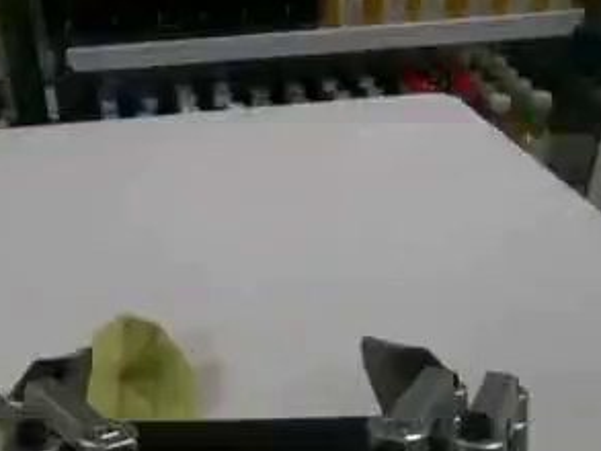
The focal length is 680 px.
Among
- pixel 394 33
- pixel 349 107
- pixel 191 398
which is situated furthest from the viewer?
pixel 394 33

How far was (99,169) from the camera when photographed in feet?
1.828

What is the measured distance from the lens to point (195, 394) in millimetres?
335

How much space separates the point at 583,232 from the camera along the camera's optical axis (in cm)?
48.7

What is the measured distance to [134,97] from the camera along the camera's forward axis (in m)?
1.258

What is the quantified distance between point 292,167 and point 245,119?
4.24 inches

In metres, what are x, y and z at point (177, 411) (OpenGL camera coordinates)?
(-0.059, -0.089, -0.321)

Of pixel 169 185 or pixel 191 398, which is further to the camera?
pixel 169 185

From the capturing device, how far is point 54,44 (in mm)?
1034

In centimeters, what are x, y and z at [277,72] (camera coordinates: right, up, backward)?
(-4.9, 30.6, -136.7)

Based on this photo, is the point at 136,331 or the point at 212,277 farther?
the point at 212,277

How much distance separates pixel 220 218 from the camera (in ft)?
1.622

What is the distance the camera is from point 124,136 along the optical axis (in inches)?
24.30

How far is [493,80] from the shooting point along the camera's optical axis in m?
1.404

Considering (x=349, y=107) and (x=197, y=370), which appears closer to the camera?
(x=197, y=370)

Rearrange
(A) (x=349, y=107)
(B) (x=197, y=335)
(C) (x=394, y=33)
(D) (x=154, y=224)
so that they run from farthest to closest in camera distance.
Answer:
(C) (x=394, y=33) → (A) (x=349, y=107) → (D) (x=154, y=224) → (B) (x=197, y=335)

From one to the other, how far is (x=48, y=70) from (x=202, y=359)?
2.633 ft

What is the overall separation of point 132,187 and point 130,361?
236mm

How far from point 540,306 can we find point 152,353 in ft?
0.751

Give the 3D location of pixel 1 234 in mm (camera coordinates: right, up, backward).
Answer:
(-215, -7, -465)

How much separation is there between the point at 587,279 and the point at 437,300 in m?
0.098

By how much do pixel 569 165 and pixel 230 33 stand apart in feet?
2.300

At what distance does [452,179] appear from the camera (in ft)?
1.822
